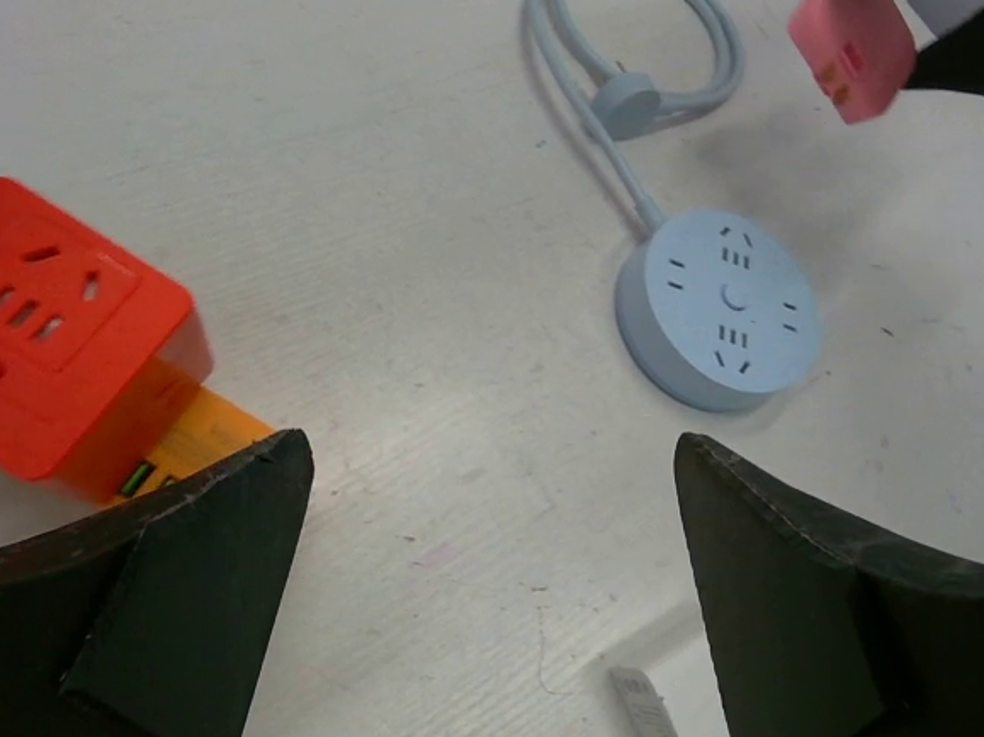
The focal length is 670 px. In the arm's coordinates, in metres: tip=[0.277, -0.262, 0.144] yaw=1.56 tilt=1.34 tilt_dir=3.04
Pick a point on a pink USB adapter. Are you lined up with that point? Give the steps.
Pink USB adapter: at (850, 31)
Spot straight below the gripper: (383, 546)
Gap right in the picture ≈ 0.173 m
Gap up in the picture ≈ 0.226 m
Picture right, in the arm's axes = (cos(yaw), sin(yaw)) = (cos(1.56), sin(1.56)) = (0.011, 1.000)
Picture up, in the arm's axes = (-sin(yaw), cos(yaw)) = (-1.000, 0.011)
Move = gap right × picture right + gap up × picture up = 0.173 × (0.011, 1.000) + 0.226 × (-1.000, 0.011) = (-0.224, 0.175) m
Target = tip + move = (0.277, -0.262) + (-0.224, 0.175) = (0.053, -0.087) m
Distance to move = √((-0.224)² + 0.175²) = 0.284 m
Lined up (within 0.02 m)? 0.284 ≥ 0.02, so no
